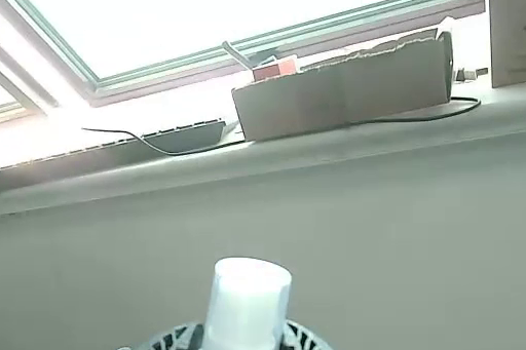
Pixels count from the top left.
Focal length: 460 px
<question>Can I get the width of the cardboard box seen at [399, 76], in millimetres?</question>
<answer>Something like 52 mm.</answer>
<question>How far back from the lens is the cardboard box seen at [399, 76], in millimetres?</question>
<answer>That's 355 mm.</answer>
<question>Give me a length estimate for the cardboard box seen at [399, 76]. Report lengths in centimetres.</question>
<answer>18.0 cm end to end.</answer>
